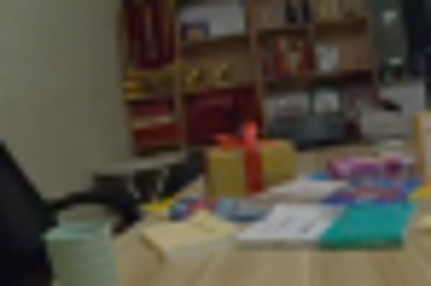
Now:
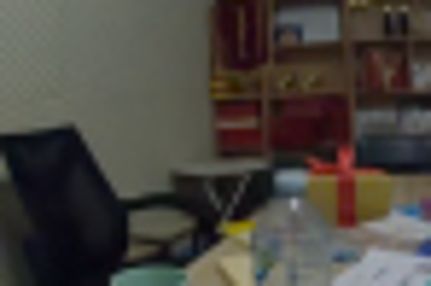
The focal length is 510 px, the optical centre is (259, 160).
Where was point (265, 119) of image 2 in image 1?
[178, 115]
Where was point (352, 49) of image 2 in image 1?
[257, 39]
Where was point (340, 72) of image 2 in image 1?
[247, 62]
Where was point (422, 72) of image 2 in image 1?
[328, 55]
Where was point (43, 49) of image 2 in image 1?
out of view
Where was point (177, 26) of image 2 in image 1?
[86, 31]
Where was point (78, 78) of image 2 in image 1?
out of view
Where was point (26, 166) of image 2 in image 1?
out of view
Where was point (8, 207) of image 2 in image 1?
out of view
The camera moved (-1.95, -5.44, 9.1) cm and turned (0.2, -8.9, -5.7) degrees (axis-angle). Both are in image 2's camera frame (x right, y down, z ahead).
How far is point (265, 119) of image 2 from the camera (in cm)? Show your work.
In image 1: (178, 115)
Lens distortion: small
Corrected for the turn = (178, 115) rotated by (-0.2, 8.9, 5.7) degrees = (262, 113)
Disparity in y = 113 − 119 = -6 px, too small to triangulate
Depth by eye ≈ 373.6 cm
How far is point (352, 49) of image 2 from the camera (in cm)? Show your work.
In image 1: (257, 39)
Lens distortion: small
Corrected for the turn = (257, 39) rotated by (-0.2, 8.9, 5.7) degrees = (349, 44)
Disparity in y = 44 − 49 = -5 px, too small to triangulate
Depth by eye ≈ 348.3 cm
